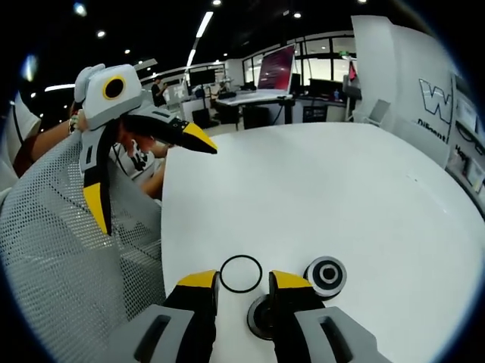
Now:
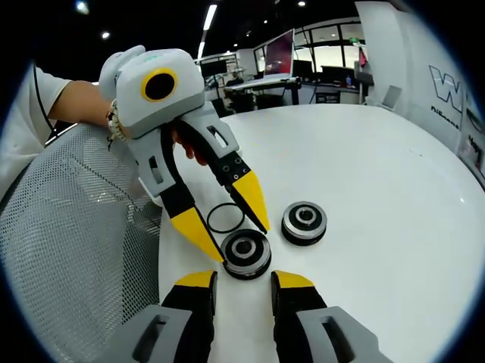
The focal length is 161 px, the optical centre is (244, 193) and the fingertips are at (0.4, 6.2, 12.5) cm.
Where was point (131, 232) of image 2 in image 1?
[128, 267]
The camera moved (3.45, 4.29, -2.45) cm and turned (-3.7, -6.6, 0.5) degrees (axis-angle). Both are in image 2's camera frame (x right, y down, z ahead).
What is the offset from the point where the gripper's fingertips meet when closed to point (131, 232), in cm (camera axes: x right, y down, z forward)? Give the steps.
In image 1: (128, 267)
Lens distortion: too large to triangulate
Estimated depth ≈ 16.9 cm
Right of the camera ≈ -14.9 cm
Down from the camera ≈ 5.2 cm
From the fingertips = (right, down, depth) - fingertips = (-14.9, 5.2, 16.9) - (0.4, 6.2, 12.5) = (-15.3, -1.0, 4.4) cm
Between the fingers? no
